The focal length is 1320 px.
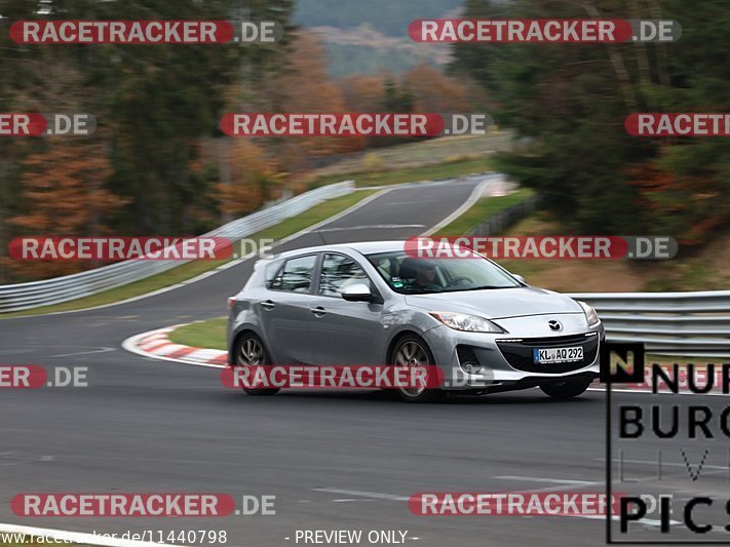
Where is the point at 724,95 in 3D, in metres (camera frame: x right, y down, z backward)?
(8.00, -3.95, -29.41)

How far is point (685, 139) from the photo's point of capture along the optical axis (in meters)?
31.9

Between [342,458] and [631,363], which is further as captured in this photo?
[631,363]

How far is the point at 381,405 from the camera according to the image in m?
12.1

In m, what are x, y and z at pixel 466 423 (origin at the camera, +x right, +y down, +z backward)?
(0.82, 1.20, -10.60)

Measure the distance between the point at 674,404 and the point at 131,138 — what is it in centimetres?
5163

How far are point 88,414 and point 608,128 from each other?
2265 cm

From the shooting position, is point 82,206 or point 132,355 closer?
point 132,355

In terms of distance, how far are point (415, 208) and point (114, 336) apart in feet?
130

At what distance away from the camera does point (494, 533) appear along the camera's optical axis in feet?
21.0

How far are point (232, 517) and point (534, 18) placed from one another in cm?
2950

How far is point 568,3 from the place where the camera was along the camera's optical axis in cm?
3418

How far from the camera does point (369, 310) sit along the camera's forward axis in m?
12.5

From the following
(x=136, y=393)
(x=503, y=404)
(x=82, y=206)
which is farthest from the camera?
(x=82, y=206)

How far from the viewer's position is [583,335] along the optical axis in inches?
464

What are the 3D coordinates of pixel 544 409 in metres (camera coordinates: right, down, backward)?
(1.55, 1.17, -11.35)

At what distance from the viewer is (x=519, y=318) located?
11624mm

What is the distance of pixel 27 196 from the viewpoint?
52.6m

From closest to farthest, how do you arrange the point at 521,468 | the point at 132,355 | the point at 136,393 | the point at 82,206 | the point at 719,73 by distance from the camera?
the point at 521,468 < the point at 136,393 < the point at 132,355 < the point at 719,73 < the point at 82,206

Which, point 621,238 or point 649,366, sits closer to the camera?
point 649,366

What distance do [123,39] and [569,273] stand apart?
26.2 m

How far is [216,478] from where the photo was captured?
8.36 meters

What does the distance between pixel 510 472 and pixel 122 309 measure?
89.8 ft
